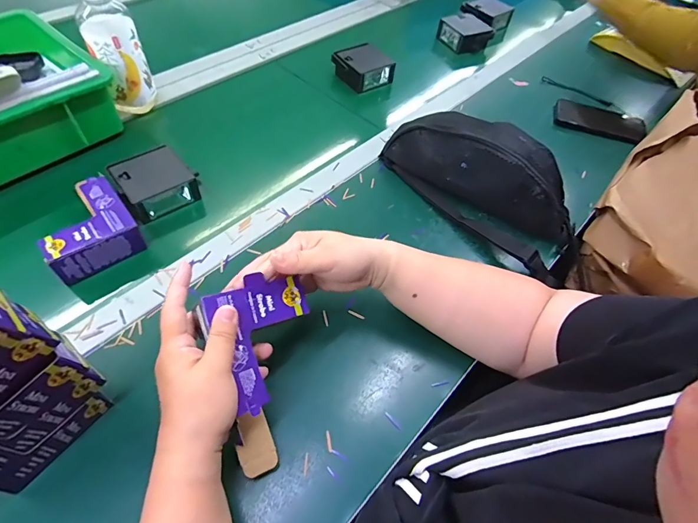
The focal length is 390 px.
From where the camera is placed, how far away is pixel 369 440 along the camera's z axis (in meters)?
0.39

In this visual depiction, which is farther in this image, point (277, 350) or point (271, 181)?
point (271, 181)

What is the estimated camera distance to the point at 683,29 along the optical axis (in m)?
0.69

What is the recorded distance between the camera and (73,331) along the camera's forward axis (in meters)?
0.42

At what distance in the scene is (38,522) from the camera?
1.086 ft

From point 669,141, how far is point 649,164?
47 millimetres

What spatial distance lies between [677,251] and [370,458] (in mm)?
411

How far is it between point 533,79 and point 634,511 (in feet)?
2.63

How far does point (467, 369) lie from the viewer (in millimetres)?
425

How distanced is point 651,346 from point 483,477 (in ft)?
0.46

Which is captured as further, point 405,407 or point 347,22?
point 347,22

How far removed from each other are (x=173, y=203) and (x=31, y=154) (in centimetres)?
19.9

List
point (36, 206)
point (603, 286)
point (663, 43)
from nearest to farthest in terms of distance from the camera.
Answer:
point (603, 286)
point (36, 206)
point (663, 43)

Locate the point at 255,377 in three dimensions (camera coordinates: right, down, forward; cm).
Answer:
(-8.0, 10.0, 33.3)

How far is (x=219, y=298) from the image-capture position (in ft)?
1.11

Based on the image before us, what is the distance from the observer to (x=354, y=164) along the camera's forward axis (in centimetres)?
60.8

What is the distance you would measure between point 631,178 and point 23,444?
676mm

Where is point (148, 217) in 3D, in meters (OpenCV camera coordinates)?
(-0.266, -0.059, 0.516)

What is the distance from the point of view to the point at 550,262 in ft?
1.76

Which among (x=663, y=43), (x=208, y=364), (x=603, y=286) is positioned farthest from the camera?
(x=663, y=43)

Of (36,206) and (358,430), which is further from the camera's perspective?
(36,206)

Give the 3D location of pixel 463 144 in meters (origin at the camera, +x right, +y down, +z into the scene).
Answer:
(0.155, -0.160, 0.529)

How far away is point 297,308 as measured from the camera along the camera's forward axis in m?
0.38
